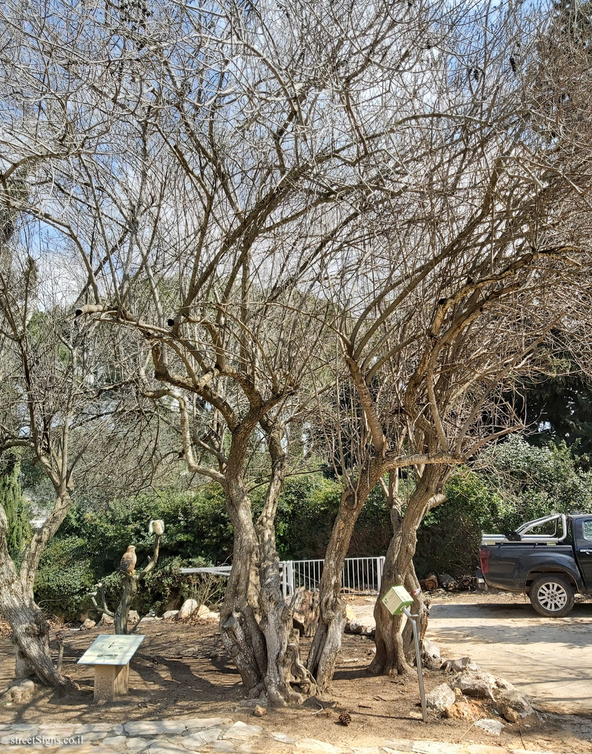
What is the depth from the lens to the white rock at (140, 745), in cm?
469.5
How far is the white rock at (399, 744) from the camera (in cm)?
463.3
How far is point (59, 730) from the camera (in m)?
5.05
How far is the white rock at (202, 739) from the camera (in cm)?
477.3
